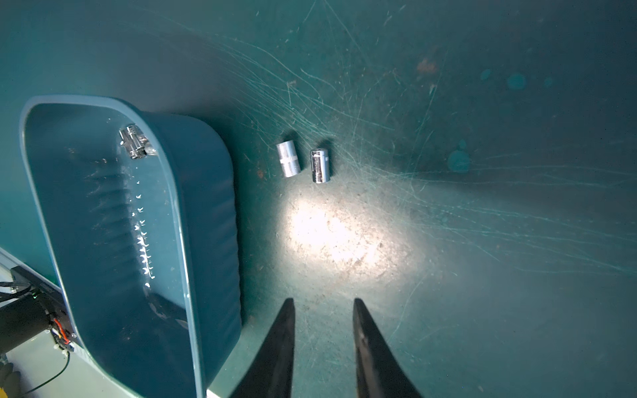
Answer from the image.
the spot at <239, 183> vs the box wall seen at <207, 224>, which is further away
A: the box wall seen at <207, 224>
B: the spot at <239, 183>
B: the spot at <239, 183>

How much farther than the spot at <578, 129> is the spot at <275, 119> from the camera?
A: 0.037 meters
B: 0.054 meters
B: 0.054 meters

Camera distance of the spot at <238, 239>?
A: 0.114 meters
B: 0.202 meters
B: 0.202 meters

